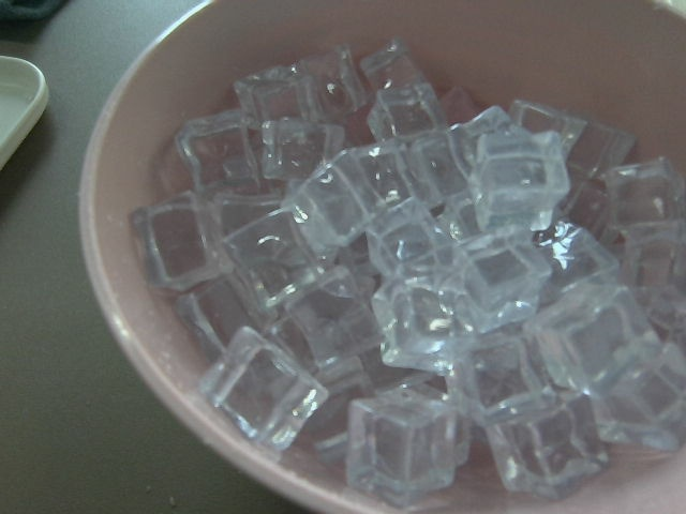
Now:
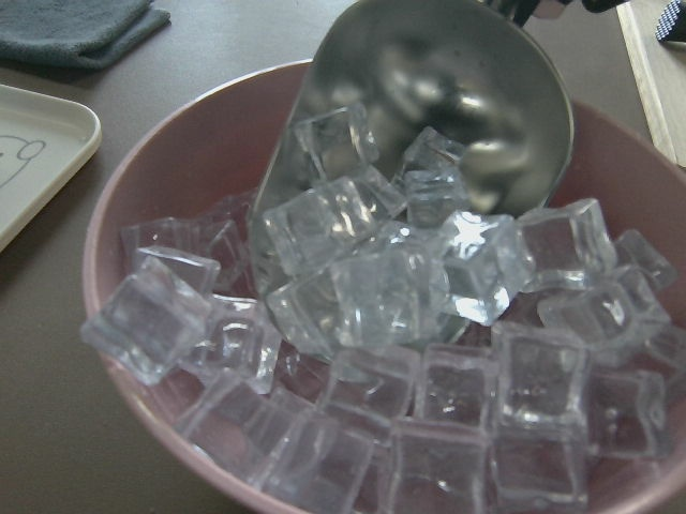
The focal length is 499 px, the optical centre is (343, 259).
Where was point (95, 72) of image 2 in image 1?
[34, 23]
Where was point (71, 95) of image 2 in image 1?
[10, 52]
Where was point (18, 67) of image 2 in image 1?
out of view
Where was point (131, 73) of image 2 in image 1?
[74, 19]
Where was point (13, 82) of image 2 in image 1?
out of view
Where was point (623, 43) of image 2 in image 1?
out of view
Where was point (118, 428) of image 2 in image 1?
[103, 410]
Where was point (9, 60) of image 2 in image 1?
out of view
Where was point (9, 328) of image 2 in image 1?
out of view
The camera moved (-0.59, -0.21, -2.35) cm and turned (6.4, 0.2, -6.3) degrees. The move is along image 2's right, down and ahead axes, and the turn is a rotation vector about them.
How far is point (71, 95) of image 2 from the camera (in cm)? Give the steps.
Same point in image 1: (10, 52)
Lens distortion: small
Without the rotation = (10, 52) rotated by (-6.4, -0.2, 6.3) degrees = (42, 81)
Disparity in x = 42 − 71 = -29 px
Pixels from centre = 42 − 343 = -301 px
Depth = (focal length × move right − pixels from centre × move ahead) / disparity = (499 × (-0.59) − (-301) × (-2.35)) / (-29) = (-294.41 − 707.35) / (-29) = -1001.76 / (-29) = 34.5 cm
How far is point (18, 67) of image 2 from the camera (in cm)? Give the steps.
Same point in image 1: out of view, so can't triangulate
Estimated depth ≈ 35.5 cm
